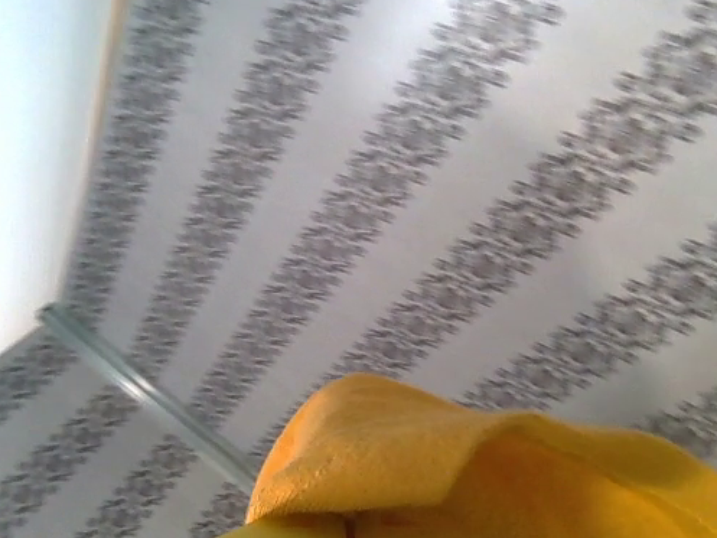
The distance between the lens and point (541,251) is 533 millimetres.
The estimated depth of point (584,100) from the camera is 448 millimetres.
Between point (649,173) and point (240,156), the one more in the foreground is point (649,173).
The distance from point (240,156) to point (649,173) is 404 millimetres.
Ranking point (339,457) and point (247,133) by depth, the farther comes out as point (247,133).
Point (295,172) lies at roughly 611 millimetres from the camera.
